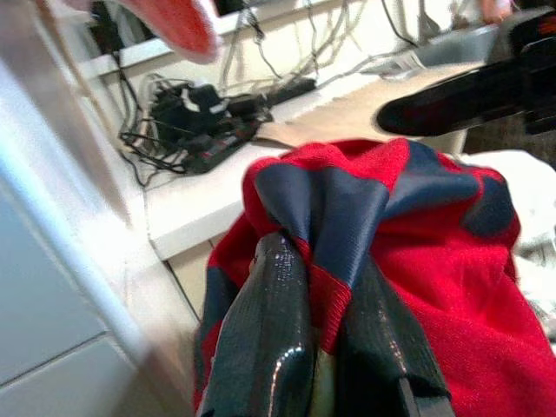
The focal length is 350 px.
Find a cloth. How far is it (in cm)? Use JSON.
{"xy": [452, 261], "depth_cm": 11.7}
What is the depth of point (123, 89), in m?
0.744
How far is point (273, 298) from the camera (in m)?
0.063
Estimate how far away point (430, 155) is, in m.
0.125
